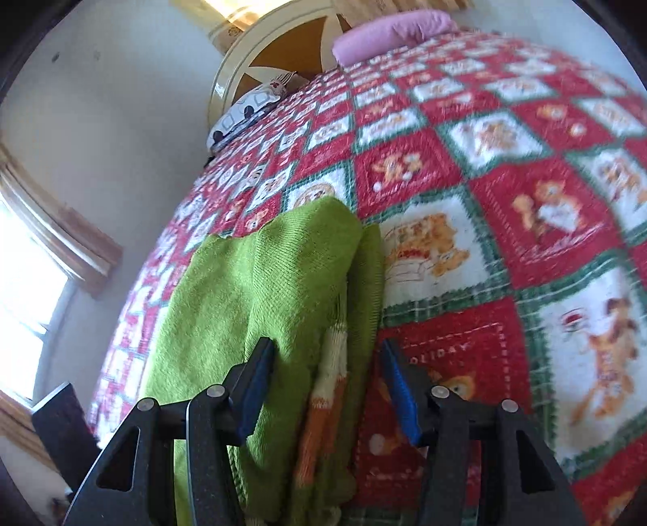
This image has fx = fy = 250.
Point x=207, y=380 appears at a camera distance of 14 centimeters.
From the lens, point x=381, y=281 is about 14 centimeters away.
The photo places point x=341, y=410 at a depth of 10 centimeters.
